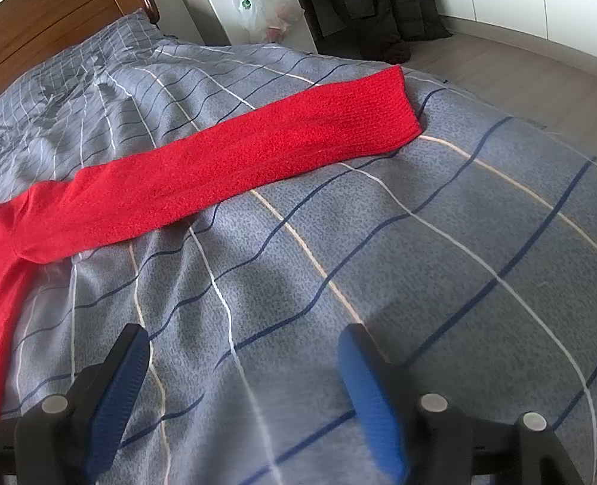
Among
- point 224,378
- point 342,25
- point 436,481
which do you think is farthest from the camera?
point 342,25

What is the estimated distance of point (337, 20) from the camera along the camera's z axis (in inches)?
66.39

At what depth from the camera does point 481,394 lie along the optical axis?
0.293 feet

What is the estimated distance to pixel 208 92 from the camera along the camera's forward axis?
331 mm

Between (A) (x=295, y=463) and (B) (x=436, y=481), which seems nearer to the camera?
(B) (x=436, y=481)

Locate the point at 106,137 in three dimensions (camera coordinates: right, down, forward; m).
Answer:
(-0.229, -0.129, 0.385)

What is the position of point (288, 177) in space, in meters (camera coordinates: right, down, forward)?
(-0.005, -0.037, 0.209)

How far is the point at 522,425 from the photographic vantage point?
6.6cm

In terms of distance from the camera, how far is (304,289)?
14.5cm

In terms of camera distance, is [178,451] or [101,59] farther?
[101,59]

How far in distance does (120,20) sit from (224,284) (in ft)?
5.28

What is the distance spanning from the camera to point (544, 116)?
988 millimetres

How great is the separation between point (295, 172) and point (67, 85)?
1247 millimetres

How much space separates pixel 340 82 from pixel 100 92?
0.61m

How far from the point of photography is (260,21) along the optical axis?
1301 millimetres

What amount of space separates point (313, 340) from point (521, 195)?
104mm

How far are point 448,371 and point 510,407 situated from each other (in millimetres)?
23

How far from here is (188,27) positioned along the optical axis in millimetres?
1612

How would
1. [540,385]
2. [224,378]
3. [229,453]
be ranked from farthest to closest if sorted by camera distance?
[224,378]
[229,453]
[540,385]

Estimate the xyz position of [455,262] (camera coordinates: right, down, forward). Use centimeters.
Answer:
(5.6, 0.7, 12.1)

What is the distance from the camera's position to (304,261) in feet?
0.51

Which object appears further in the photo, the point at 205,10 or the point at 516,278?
the point at 205,10

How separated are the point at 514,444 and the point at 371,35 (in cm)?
174.3
